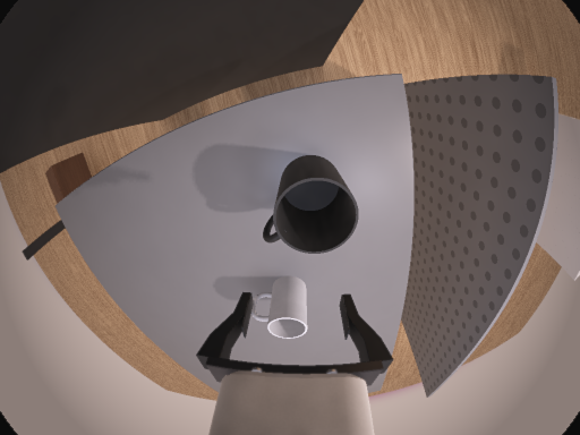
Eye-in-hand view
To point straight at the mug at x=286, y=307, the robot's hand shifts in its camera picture down.
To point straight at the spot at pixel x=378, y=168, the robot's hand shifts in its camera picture up.
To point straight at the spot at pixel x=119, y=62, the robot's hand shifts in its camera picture up.
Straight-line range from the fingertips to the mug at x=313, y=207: twenty-one centimetres.
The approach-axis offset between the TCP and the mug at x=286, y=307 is fourteen centimetres.
